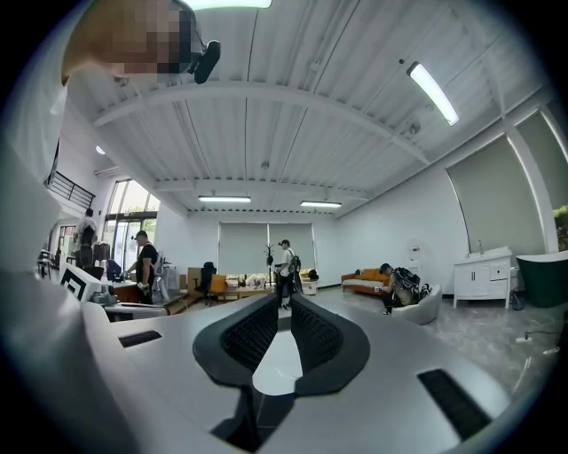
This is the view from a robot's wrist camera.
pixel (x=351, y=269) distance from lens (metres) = 4.32
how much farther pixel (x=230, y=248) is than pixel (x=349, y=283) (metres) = 0.78
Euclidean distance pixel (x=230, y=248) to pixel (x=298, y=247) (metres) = 2.43
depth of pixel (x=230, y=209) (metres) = 4.33
